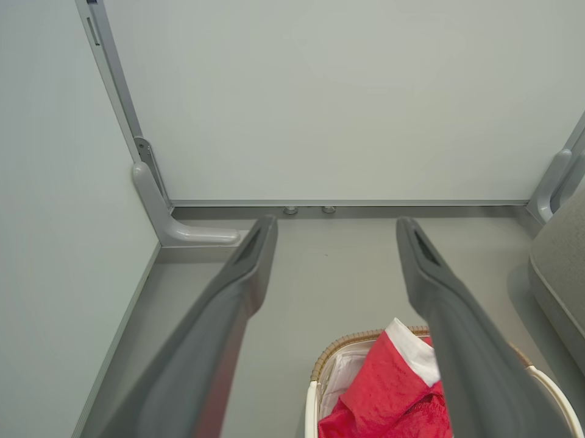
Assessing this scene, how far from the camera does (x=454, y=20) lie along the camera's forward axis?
0.466 meters

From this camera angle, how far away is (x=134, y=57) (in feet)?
1.684

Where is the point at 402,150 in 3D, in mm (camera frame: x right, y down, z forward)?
(247, -154, 633)

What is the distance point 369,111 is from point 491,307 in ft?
1.580

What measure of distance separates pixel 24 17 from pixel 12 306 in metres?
0.278

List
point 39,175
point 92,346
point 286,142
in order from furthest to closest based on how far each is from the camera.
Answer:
point 286,142 > point 92,346 > point 39,175

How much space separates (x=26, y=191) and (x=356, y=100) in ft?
1.654

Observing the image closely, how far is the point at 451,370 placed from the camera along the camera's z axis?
0.061 m

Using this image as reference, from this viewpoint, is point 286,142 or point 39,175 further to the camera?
point 286,142

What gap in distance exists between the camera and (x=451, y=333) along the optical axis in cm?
6.3

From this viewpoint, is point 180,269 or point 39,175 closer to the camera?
point 39,175

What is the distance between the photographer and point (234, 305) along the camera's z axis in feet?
0.252

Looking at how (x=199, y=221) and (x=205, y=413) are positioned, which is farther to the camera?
(x=199, y=221)

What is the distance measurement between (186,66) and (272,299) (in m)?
0.459

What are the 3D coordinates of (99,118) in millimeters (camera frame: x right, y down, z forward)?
(-259, -136, 419)

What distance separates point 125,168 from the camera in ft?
1.610

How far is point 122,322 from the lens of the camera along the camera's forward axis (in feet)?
1.605

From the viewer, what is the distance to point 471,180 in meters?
0.687

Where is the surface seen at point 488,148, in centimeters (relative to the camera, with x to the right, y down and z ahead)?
(45.4, -16.4, 62.8)

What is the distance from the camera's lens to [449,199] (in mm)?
725

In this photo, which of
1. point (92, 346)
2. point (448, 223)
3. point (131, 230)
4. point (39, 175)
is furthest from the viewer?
point (448, 223)

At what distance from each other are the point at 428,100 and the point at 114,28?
56.6 cm

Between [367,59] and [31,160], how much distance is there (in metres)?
0.499
